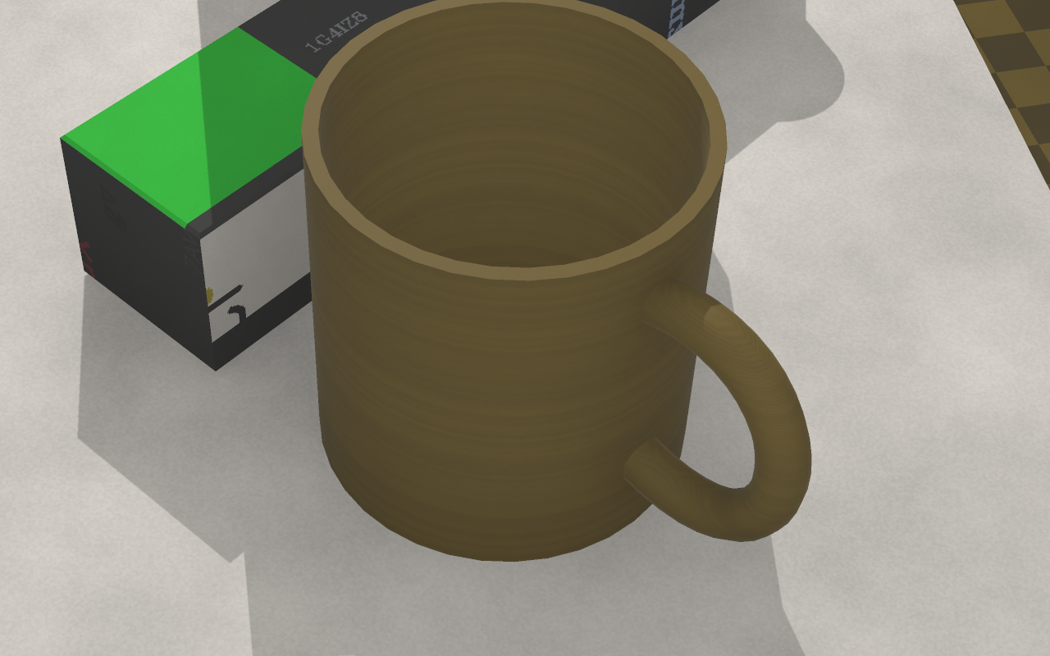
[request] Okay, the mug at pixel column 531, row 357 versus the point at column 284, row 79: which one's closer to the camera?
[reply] mug at pixel column 531, row 357
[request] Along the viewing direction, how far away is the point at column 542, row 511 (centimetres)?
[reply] 38.9
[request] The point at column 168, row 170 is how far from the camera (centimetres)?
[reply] 41.1
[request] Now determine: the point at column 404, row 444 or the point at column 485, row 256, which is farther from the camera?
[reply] point at column 485, row 256
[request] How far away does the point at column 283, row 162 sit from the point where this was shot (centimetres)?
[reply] 41.4
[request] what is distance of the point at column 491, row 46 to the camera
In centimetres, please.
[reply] 39.7
